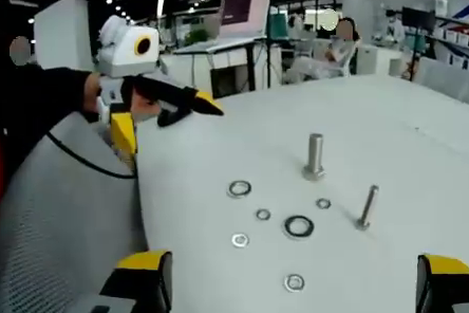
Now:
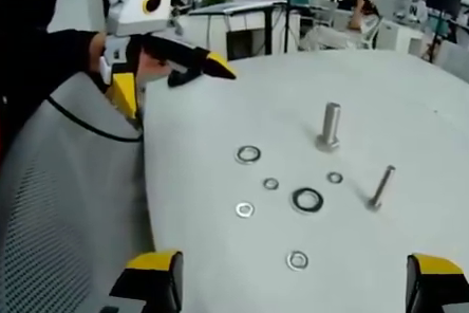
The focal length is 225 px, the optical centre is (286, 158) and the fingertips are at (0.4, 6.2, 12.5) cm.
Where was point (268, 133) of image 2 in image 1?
[257, 168]
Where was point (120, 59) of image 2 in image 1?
[117, 100]
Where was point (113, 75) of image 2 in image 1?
[112, 115]
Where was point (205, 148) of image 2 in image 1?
[198, 184]
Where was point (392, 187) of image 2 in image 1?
[377, 206]
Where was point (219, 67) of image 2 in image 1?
[207, 105]
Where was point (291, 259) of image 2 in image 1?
[288, 282]
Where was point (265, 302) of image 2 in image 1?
out of view
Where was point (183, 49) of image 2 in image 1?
[172, 89]
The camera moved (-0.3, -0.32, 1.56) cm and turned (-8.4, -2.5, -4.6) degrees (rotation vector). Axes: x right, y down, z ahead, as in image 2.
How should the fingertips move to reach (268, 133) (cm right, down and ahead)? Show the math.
Match in image 1: (257, 168)
Lens distortion: small
Without the rotation = (257, 168) rotated by (8.4, 2.5, 4.6) degrees = (267, 133)
Parallax in x = 267 - 268 = -1 px, too small to triangulate
Depth ~ 33.4 cm
Right of the camera = (x - centre x) * depth / focal length = (268 - 286) * 33.4 / 225 = -2.7 cm
Down from the camera = (y - centre y) * depth / focal length = (133 - 158) * 33.4 / 225 = -3.7 cm
From the fingertips = (right, down, depth) - fingertips = (-2.7, -3.7, 33.4) - (0.4, 6.2, 12.5) = (-3.1, -9.9, 20.9) cm
Would the fingertips close on that exact spot? no
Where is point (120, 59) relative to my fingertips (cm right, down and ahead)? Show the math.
Match in image 1: (117, 100)
Lens distortion: significant, but it mostly cancels in the depth
Without the rotation = (117, 100) rotated by (8.4, 2.5, 4.6) degrees = (130, 52)
Parallax in x = 130 - 120 = 10 px
Pixels from centre = 130 - 286 = -156 px
Depth = (focal length * move right - pixels from centre * move ahead) / parallax = (225 * (-0.3) - (-156) * 1.56) / 10 = (-67.5 - (-243.36)) / 10 = 175.86 / 10 = 17.6 cm
Right of the camera ~ -17.9 cm
Down from the camera ~ -10.7 cm
From the fingertips = (right, down, depth) - fingertips = (-17.9, -10.7, 17.6) - (0.4, 6.2, 12.5) = (-18.3, -16.9, 5.1) cm
Would the fingertips close on that exact spot? no
